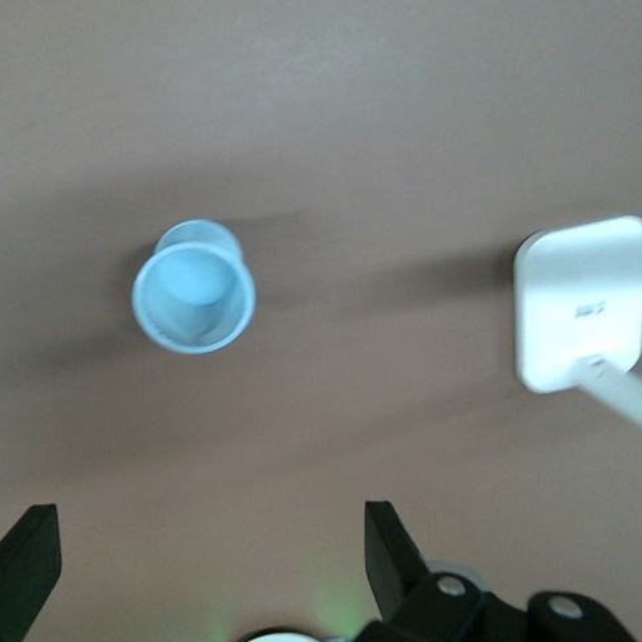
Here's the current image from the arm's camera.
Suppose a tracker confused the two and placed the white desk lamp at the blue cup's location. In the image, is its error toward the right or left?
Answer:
Left
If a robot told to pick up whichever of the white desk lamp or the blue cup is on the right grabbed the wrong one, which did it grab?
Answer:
The blue cup
